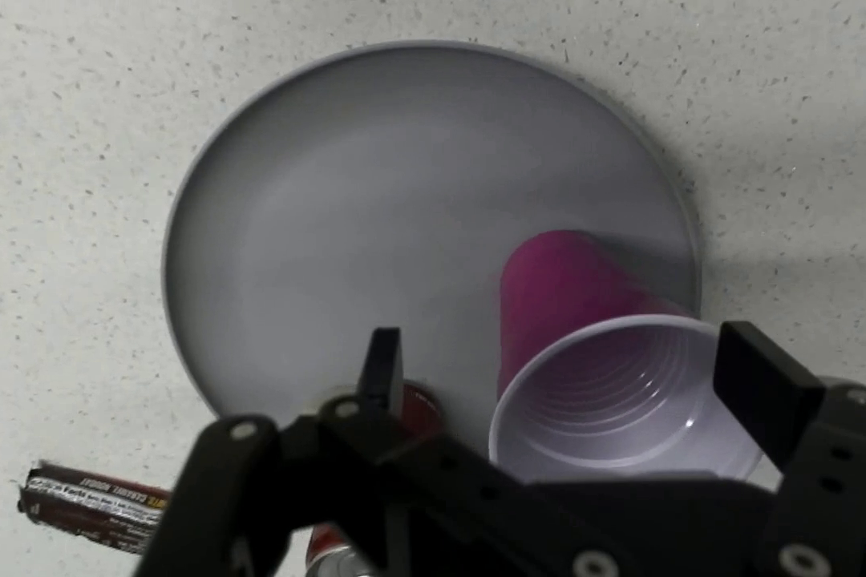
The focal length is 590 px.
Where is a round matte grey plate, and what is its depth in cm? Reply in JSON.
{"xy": [421, 151], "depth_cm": 27.1}
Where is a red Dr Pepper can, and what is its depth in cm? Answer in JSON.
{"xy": [428, 417], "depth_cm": 32.6}
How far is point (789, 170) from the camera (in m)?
0.273
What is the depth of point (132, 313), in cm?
31.2
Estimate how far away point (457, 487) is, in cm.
8.7
